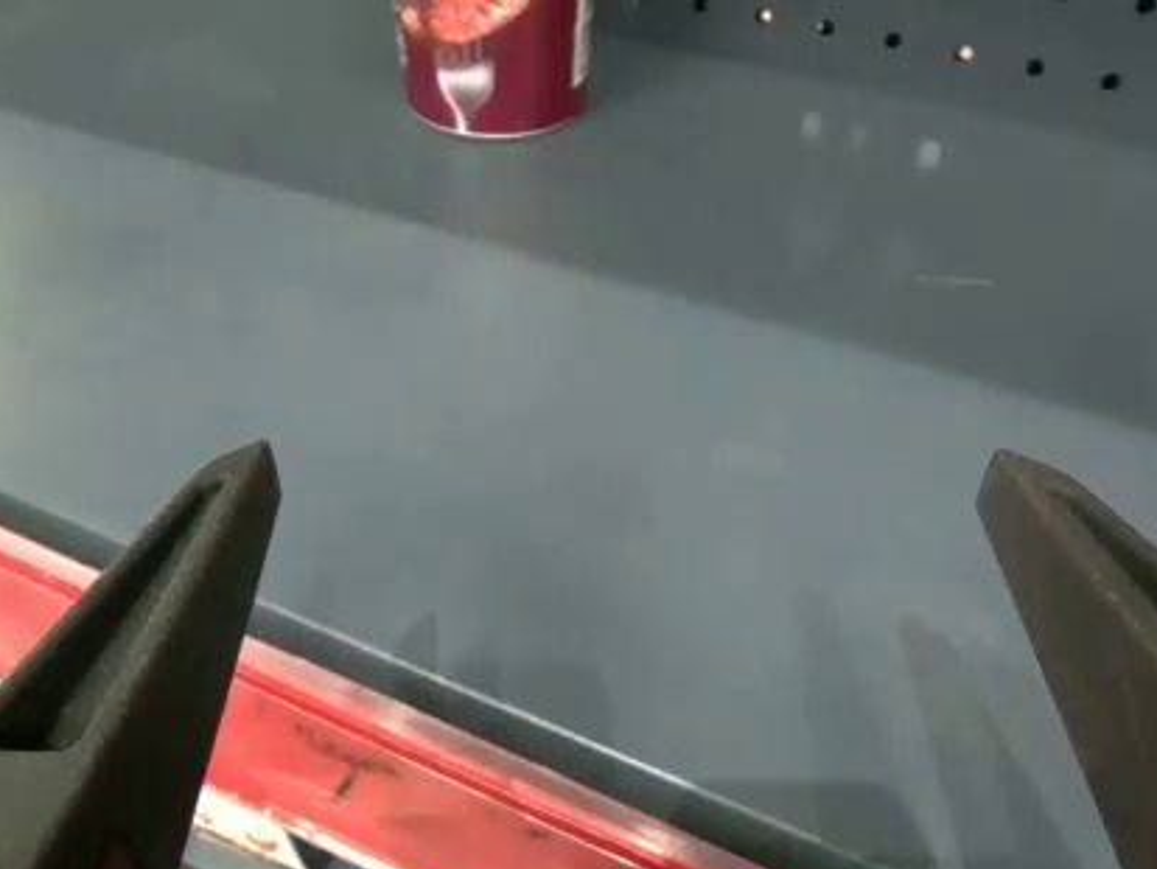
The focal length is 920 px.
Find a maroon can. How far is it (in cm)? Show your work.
Pixel: (491, 51)
Opposite edges: (404, 68), (586, 68)
Apparent size = 586 - 404 = 182 px
Actual size ≈ 7.5 cm
Depth = focal length · actual size / apparent size = 920 · 7.5 / 182 = 37.9 cm
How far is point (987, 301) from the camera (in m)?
0.318
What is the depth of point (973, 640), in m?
0.225
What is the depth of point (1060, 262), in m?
0.334
